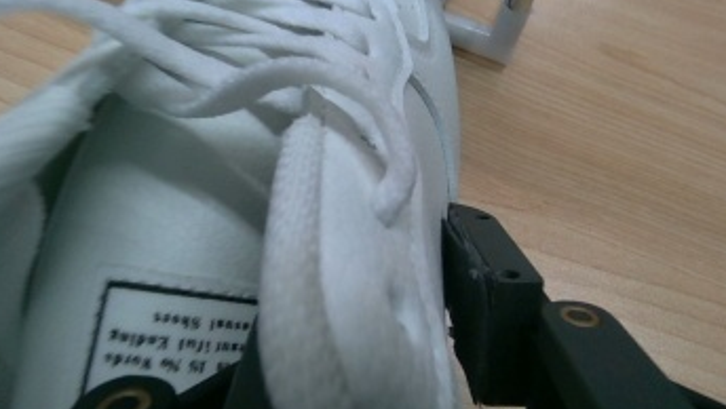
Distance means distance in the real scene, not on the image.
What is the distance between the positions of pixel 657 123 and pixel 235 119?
179 millimetres

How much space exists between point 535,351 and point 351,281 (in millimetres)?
35

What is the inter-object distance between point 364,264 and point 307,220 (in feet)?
0.034

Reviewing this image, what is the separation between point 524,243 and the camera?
16.3 cm

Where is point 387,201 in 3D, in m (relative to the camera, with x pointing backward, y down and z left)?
(-0.077, 0.000, -0.004)

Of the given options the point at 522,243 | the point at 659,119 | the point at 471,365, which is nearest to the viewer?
the point at 471,365

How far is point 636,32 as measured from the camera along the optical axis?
20.9cm

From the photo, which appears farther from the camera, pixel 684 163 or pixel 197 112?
pixel 684 163

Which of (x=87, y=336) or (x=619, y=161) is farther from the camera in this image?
(x=619, y=161)

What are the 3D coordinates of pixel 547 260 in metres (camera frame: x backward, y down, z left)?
(-0.161, 0.020, -0.065)

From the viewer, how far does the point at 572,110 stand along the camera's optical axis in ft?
0.620

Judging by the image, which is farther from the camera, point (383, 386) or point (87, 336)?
point (87, 336)

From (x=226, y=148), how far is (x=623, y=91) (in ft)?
0.584

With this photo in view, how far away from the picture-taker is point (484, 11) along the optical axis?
8.12 inches

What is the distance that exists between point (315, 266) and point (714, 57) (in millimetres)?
232

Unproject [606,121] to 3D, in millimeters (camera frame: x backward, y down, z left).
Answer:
(-188, -34, -100)

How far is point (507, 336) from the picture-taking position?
0.243ft

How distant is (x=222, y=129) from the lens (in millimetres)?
88

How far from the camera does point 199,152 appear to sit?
0.087m

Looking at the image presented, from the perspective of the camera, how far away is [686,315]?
15.6 centimetres

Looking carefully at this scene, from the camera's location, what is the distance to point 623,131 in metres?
0.186

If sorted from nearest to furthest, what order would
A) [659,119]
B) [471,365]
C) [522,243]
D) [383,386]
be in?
1. [383,386]
2. [471,365]
3. [522,243]
4. [659,119]

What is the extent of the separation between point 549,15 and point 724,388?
0.536 feet
